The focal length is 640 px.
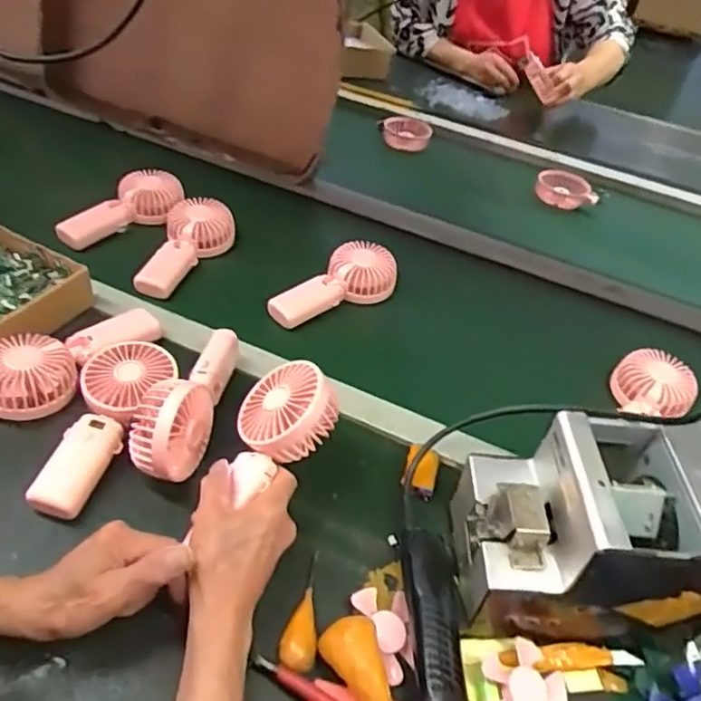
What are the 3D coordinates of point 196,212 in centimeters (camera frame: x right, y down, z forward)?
(-20.3, -18.2, 84.0)

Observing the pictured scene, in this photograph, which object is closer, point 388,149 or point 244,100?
point 388,149

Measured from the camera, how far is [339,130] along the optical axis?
1.19m

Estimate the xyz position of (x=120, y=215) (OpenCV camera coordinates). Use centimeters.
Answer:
(-30.2, -17.8, 84.1)

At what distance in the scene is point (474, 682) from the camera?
0.48 meters

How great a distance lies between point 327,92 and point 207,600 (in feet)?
3.37

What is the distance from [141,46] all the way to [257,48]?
0.26 m

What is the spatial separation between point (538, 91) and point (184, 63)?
700 millimetres

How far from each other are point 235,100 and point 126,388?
0.91 m

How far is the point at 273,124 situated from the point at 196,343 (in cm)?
79.5

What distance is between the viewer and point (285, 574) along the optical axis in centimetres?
51.8

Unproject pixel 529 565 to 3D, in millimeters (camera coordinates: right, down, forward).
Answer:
(133, 160, 476)

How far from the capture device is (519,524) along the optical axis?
48.5cm

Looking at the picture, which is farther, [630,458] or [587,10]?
[587,10]

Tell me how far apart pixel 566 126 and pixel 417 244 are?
0.77 meters

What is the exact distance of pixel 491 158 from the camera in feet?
3.72

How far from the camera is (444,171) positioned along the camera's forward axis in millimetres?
1104

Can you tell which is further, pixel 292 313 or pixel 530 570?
pixel 292 313

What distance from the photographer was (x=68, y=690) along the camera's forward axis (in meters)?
0.45

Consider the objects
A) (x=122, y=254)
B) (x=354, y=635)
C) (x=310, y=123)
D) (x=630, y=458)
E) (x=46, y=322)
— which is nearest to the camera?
(x=354, y=635)

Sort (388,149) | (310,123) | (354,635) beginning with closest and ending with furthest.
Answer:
(354,635) → (388,149) → (310,123)

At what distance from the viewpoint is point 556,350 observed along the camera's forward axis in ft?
3.06

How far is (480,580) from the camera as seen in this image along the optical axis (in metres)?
0.51
